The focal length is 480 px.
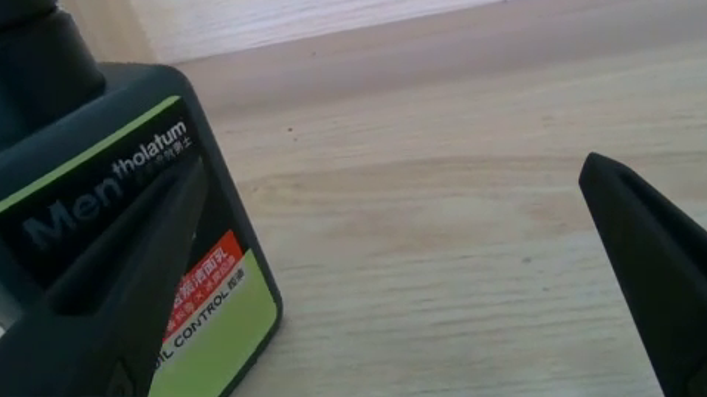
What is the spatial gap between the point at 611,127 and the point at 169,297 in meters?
0.218

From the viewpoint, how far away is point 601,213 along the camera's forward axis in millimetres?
106

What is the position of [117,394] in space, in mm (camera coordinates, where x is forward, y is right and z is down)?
(74, -36, 30)

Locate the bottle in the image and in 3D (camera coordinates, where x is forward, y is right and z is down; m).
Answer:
[50, 185], at (0.095, -0.059, -0.003)

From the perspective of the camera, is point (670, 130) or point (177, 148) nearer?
point (177, 148)

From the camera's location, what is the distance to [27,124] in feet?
0.311

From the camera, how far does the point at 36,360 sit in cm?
6.7

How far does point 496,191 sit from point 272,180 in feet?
0.374

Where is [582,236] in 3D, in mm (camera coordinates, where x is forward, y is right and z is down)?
(181, 86, 15)

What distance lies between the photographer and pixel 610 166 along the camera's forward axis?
4.22 inches

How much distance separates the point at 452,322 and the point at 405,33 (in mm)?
285

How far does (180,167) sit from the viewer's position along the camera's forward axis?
118 mm

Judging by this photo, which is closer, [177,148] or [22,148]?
[22,148]

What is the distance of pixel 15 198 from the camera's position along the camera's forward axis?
91mm

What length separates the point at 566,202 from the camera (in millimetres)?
198

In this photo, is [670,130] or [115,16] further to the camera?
[115,16]

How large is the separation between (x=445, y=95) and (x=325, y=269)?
149 millimetres

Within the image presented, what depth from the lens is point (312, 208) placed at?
22.9 centimetres
